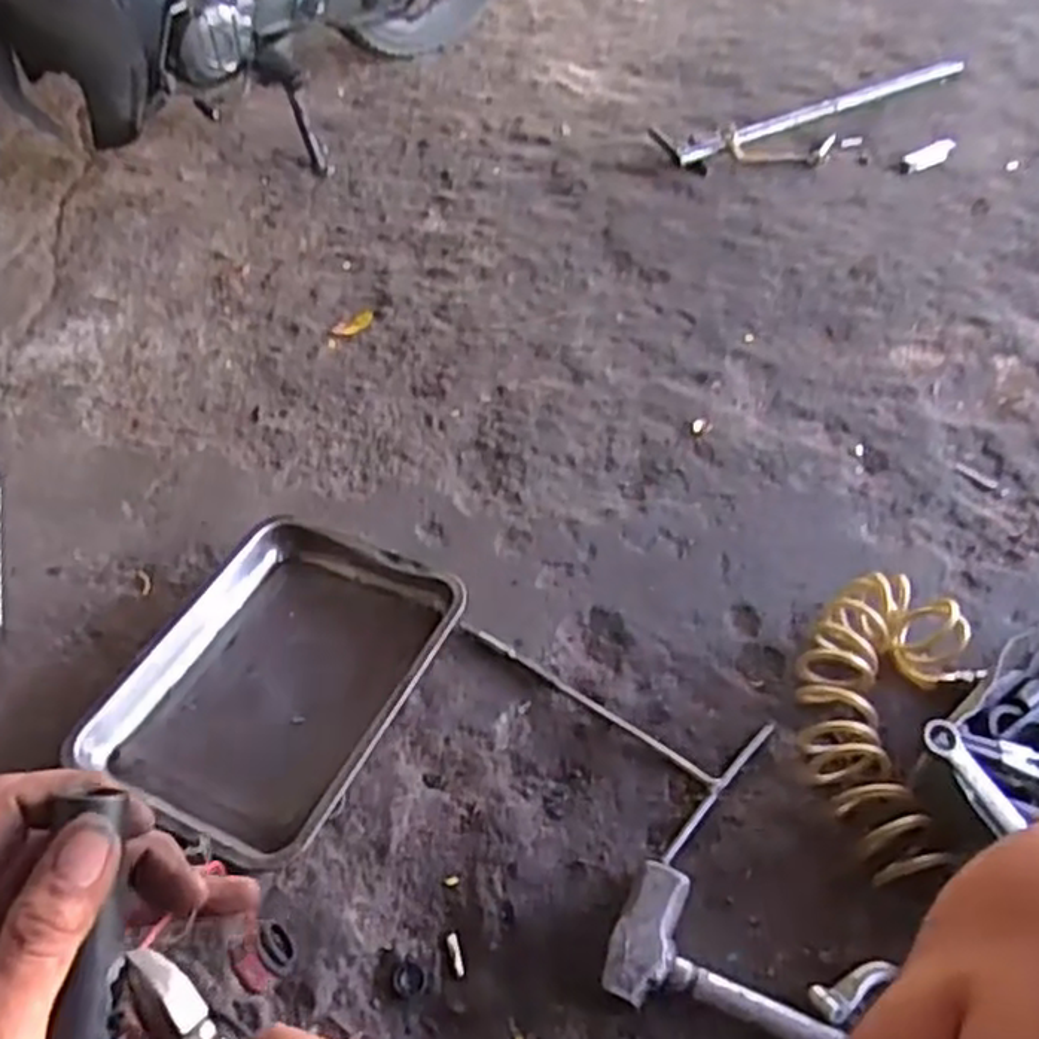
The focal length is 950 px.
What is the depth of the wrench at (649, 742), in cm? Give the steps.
Opposite edges: (460, 628), (775, 730)
True size parallel to the image plane: about 32.4 cm
Apparent size = sqrt((775 - 460)^2 + (730 - 628)^2) = 331 px
Depth = focal length * true size / apparent size = 950 * 32.4 / 331 = 93.0 cm
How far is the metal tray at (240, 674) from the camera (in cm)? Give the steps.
Opposite edges: (362, 542), (169, 831)
True size parallel to the image plane: about 34.9 cm
Apparent size = sqrt((362 - 169)^2 + (831 - 542)^2) = 348 px
Depth = focal length * true size / apparent size = 950 * 34.9 / 348 = 95.3 cm
